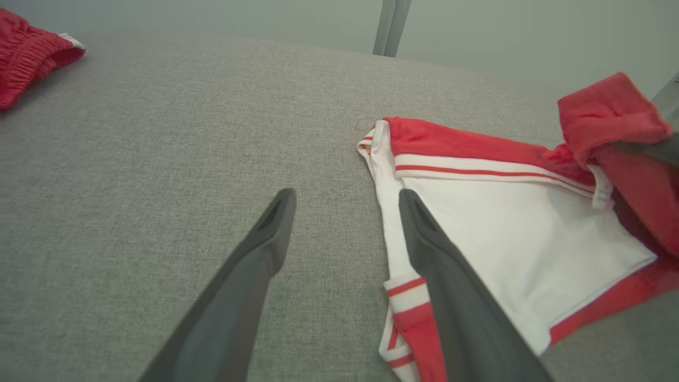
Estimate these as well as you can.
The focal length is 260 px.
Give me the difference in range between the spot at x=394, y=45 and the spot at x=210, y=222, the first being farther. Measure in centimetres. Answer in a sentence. Subtracting the depth of the spot at x=210, y=222 from that of the spot at x=394, y=45 gives 55.0 cm.
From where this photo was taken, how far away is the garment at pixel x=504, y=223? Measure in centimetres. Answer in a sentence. Measured from the camera, the garment at pixel x=504, y=223 is 17.6 cm away.
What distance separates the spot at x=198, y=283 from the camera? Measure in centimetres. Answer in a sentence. The distance between the lens and the spot at x=198, y=283 is 12.6 cm.
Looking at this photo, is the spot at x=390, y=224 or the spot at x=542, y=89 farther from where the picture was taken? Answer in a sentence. Of the two, the spot at x=390, y=224 and the spot at x=542, y=89, the farther is the spot at x=542, y=89.
